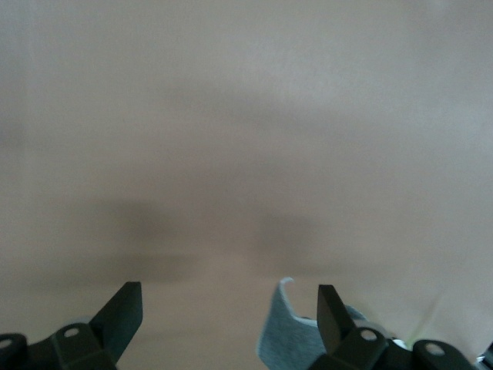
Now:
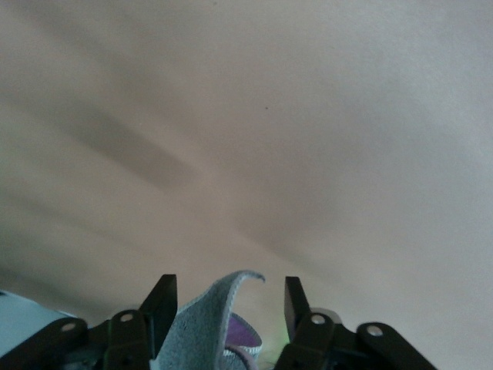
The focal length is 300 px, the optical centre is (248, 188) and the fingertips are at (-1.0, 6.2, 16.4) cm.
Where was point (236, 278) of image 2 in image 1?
[280, 288]
